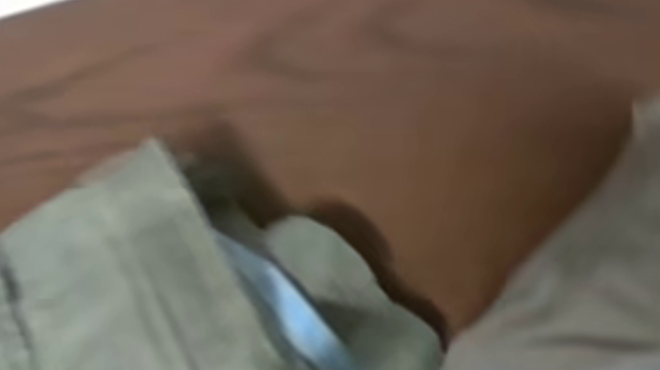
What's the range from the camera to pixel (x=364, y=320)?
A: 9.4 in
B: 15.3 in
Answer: B
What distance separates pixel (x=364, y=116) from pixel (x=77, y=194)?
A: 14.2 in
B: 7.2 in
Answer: B
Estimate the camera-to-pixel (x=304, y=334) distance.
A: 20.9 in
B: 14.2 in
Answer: B
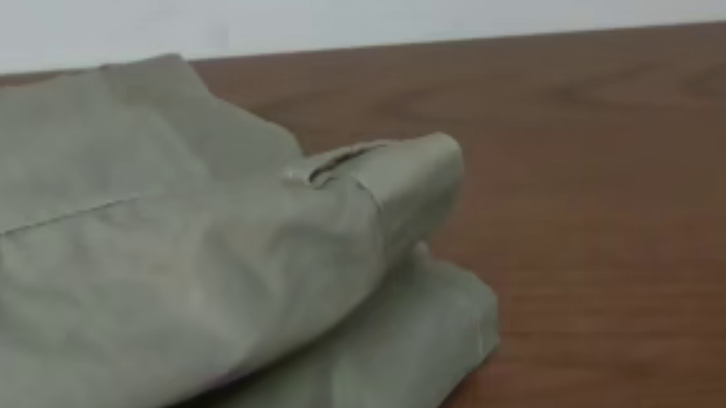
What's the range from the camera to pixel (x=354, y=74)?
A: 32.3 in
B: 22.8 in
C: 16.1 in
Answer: B
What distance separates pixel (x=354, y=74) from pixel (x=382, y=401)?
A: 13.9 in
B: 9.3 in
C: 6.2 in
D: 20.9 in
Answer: A
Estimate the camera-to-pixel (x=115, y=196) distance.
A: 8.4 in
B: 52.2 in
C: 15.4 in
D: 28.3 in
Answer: A
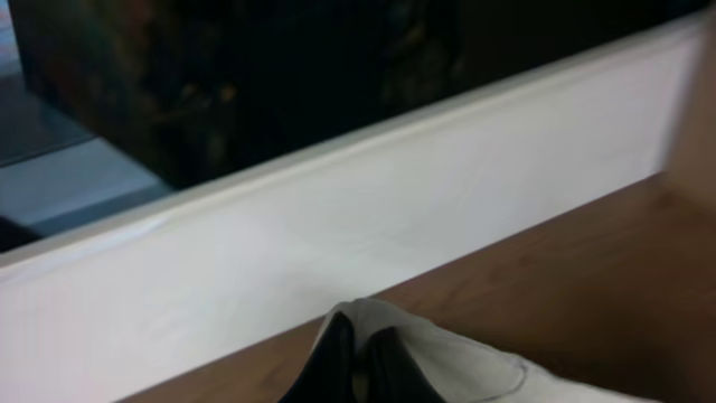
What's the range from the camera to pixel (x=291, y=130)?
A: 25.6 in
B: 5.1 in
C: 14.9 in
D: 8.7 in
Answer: A
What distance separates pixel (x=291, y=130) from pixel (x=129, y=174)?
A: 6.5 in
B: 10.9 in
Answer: B
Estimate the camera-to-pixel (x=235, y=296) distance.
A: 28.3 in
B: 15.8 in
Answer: A
